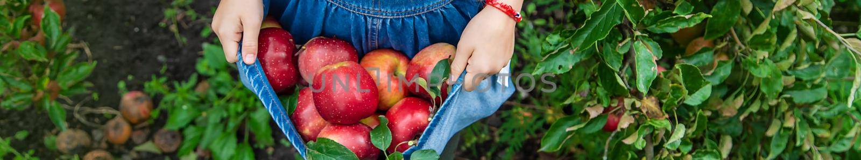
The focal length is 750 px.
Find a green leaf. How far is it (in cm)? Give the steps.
Position in the image: (677, 22)
Opposite edges: (646, 28), (710, 15)
Span in pixels = √((710 − 646)² + (28 − 15)²) = 65 px
Real span ≈ 6.5 cm
Depth = focal length × real span / span in pixels = 750 × 6.5 / 65 = 75.0 cm
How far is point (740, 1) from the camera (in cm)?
82.0
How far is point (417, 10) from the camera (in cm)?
75.8
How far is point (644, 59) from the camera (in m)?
0.728
